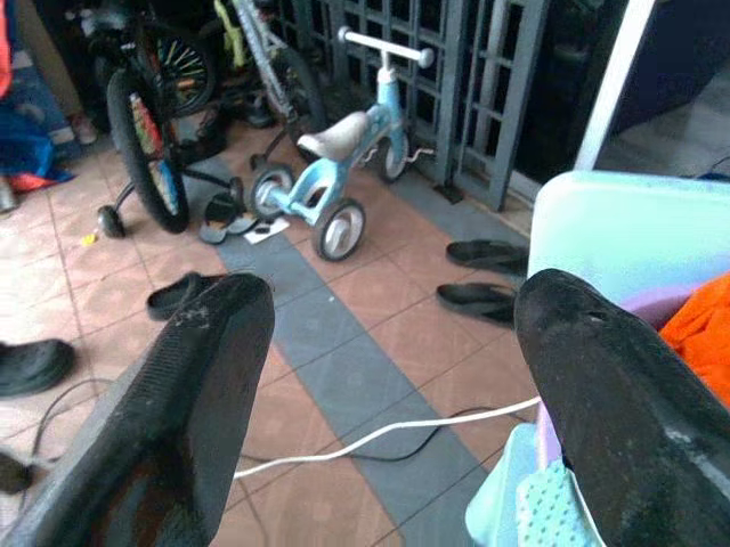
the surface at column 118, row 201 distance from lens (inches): 49.4
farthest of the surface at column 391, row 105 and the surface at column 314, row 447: surface at column 391, row 105
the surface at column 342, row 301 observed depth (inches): 43.9
